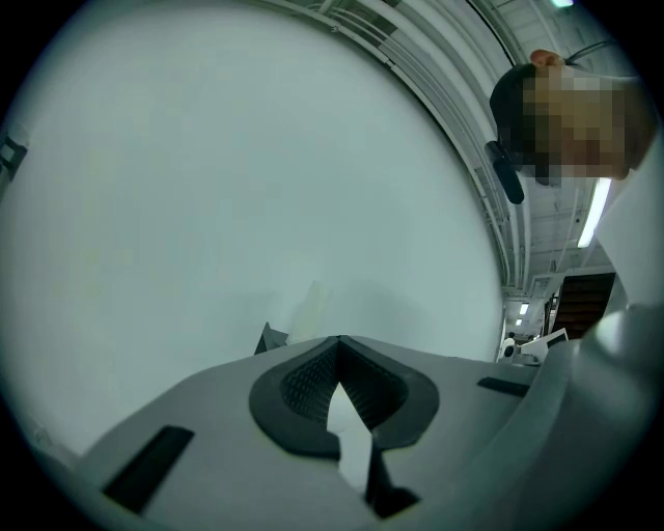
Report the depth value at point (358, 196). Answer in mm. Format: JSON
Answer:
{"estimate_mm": 355}
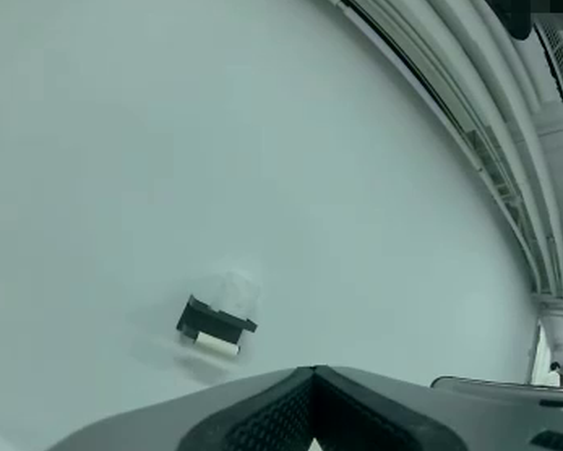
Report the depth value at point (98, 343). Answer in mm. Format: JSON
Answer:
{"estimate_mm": 461}
